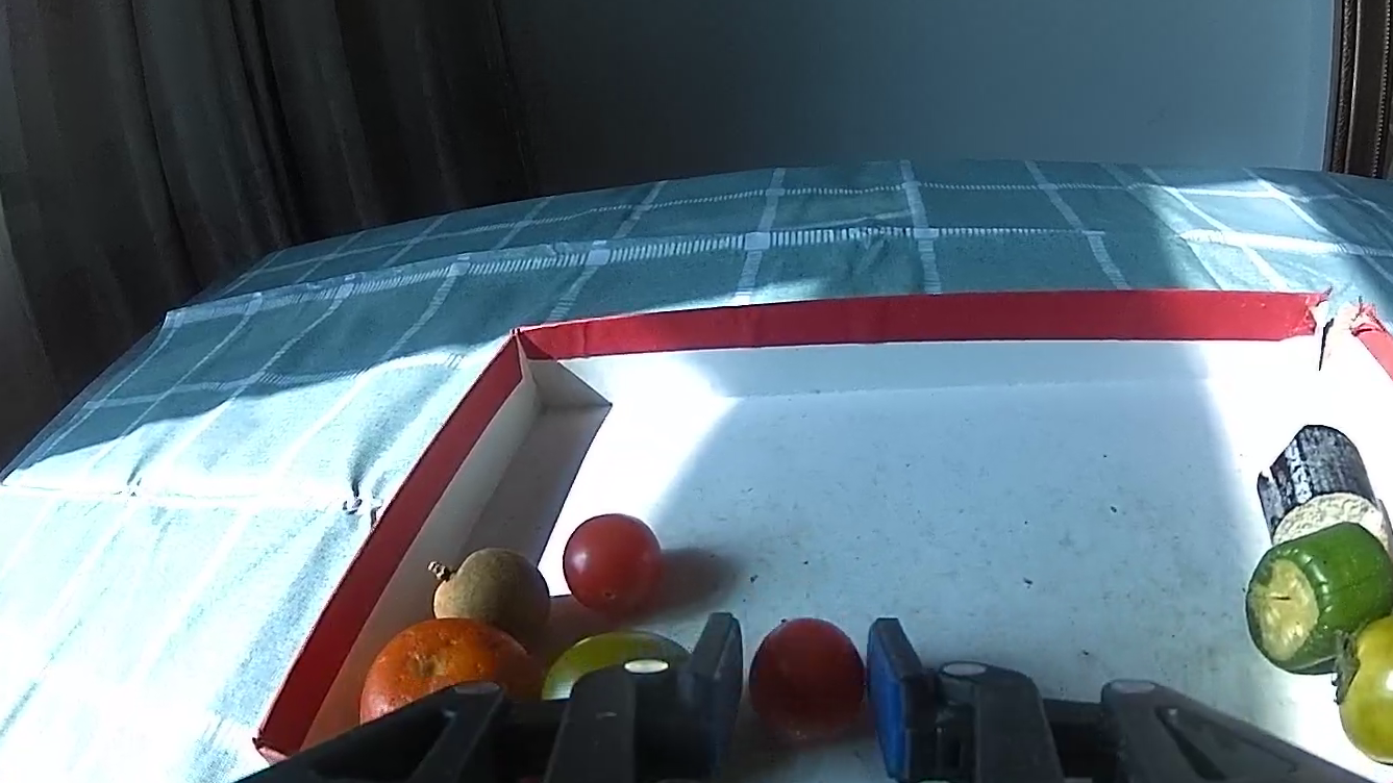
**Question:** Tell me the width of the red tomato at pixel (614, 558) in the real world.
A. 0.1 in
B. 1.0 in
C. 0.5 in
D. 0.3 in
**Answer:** B

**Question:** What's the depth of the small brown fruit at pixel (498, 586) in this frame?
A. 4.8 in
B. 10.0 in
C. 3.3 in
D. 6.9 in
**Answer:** D

